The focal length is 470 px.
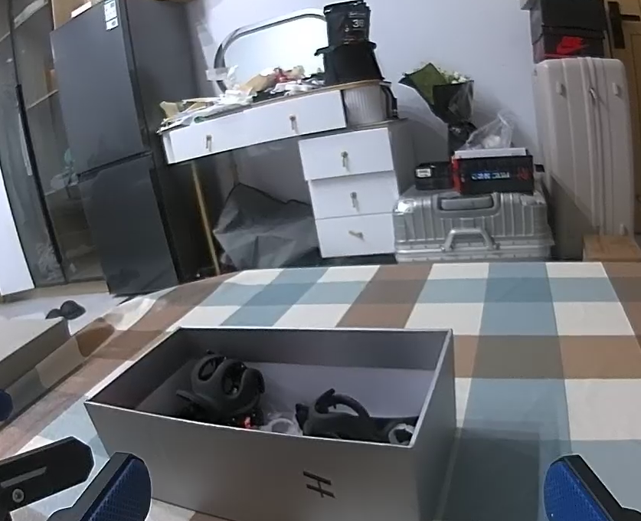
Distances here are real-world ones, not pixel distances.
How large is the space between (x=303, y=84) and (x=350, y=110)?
0.739 feet

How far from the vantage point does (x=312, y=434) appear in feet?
0.699

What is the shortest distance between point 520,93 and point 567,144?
1.673ft

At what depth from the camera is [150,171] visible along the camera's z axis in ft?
6.346

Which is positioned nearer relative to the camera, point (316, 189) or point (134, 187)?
point (316, 189)

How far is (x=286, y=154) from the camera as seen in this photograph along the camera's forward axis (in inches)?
87.65

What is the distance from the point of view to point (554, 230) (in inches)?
56.36

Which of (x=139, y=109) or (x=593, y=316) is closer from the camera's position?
(x=593, y=316)

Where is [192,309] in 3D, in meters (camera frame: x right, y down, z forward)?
(-0.148, 0.054, 0.528)

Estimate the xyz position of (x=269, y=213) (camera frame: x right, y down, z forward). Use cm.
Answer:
(-23.1, -21.7, 214.5)

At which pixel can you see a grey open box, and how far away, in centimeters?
(259, 479), 19.0 centimeters

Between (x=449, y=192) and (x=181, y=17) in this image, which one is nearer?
(x=449, y=192)

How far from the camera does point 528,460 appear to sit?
21.3cm

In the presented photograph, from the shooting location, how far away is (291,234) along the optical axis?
192.1 cm

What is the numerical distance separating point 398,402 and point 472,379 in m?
0.069

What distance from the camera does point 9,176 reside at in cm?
237.3

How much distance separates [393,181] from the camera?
1.648 metres

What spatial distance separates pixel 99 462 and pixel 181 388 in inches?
3.14
